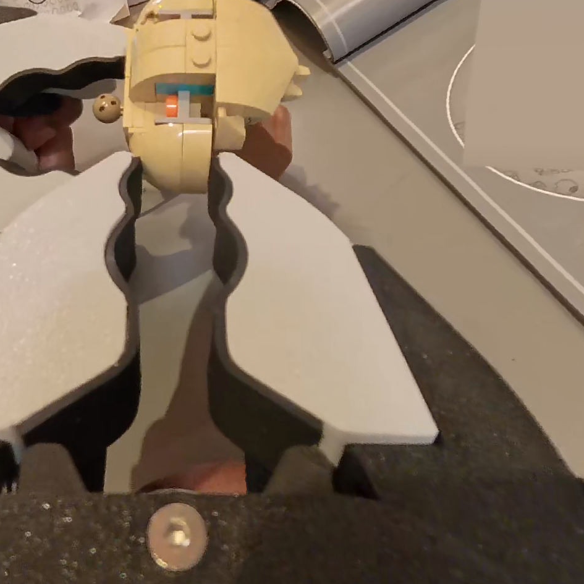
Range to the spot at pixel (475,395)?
Somewhere near 3in.
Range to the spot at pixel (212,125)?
Somewhere near 5in.
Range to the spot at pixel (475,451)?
Somewhere near 3in.
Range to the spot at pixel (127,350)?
Somewhere near 3in.
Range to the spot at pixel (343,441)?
Somewhere near 3in.
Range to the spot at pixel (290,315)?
Somewhere near 3in.
